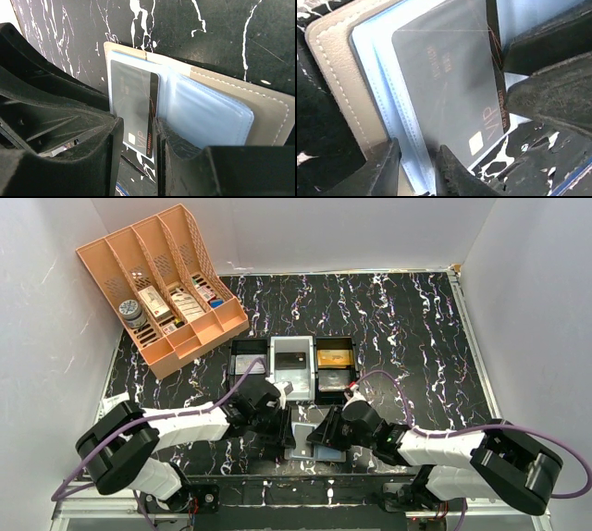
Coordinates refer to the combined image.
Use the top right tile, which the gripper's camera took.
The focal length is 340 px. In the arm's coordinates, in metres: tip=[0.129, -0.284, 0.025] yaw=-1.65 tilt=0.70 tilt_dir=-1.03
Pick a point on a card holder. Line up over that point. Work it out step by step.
Card holder: at (335, 72)
Spot straight below the gripper: (415, 151)
Error right in the picture: about -0.029 m
Error up in the picture: about 0.043 m
Picture right, in the arm's axes = (cos(yaw), sin(yaw)) = (cos(-1.65), sin(-1.65)) = (-0.079, -0.997)
Picture up, in the arm's axes = (-sin(yaw), cos(yaw)) = (0.997, -0.079)
Move = error right * picture right + error up * picture up = -0.029 * (-0.079, -0.997) + 0.043 * (0.997, -0.079) = (0.045, 0.026) m
Target = tip + move = (0.129, -0.284) + (0.045, 0.026) = (0.174, -0.258) m
Distance to move = sqrt(0.045^2 + 0.026^2) = 0.052 m
Lined up already (within 0.02 m)? 0.052 >= 0.02, so no
